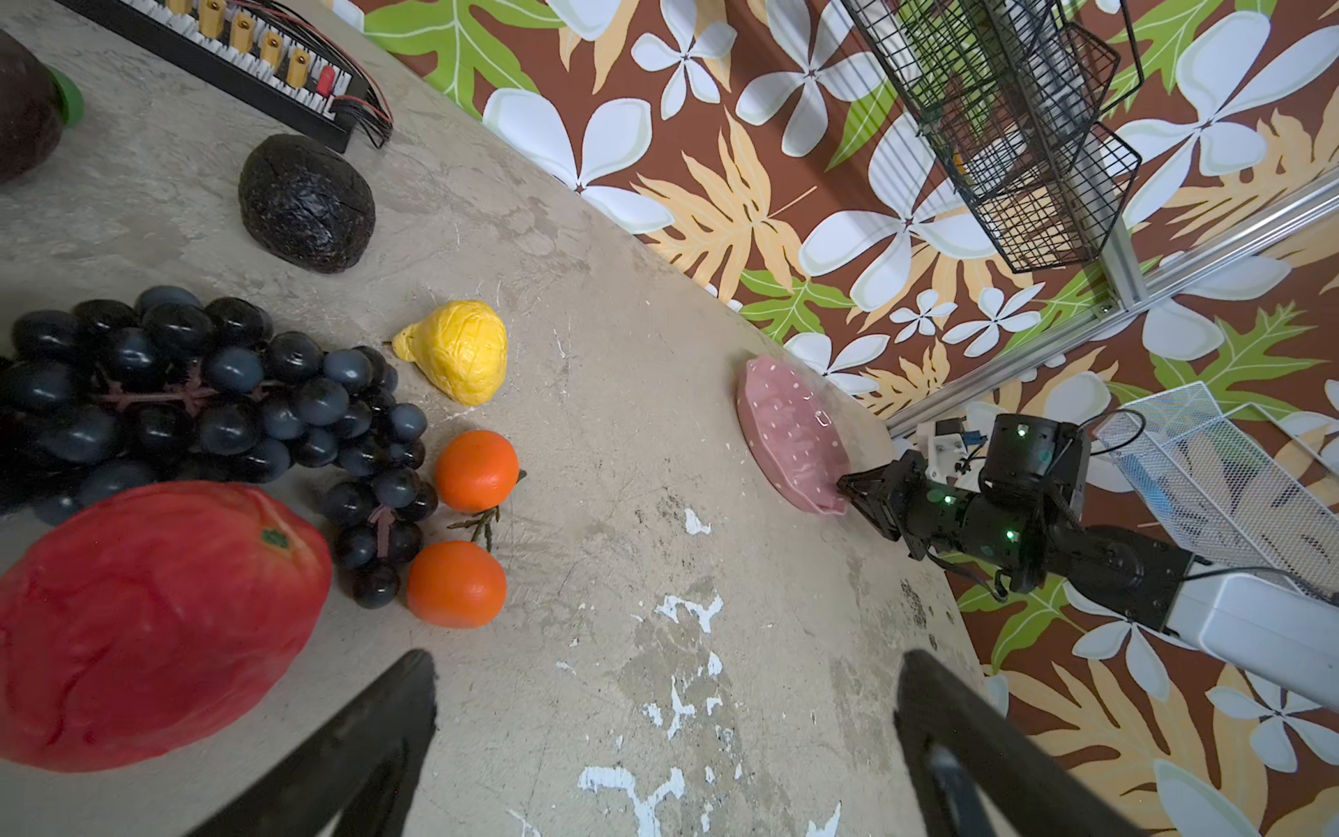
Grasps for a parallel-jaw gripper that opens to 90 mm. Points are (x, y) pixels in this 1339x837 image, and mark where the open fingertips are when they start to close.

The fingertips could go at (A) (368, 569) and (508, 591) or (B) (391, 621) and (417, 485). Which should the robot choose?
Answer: A

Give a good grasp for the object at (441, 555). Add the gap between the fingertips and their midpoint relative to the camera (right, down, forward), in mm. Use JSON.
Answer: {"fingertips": [[379, 551], [506, 633]], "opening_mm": 70, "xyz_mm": [-105, 80, 223]}

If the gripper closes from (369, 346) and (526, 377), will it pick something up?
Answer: Yes

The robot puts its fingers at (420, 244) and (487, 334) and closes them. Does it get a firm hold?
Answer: No

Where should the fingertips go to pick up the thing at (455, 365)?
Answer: [[417, 312], [495, 407]]

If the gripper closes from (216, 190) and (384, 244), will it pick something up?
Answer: Yes

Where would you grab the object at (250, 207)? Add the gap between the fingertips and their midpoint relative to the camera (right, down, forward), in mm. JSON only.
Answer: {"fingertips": [[206, 179], [390, 252]], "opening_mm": 79, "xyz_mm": [-192, -97, 251]}

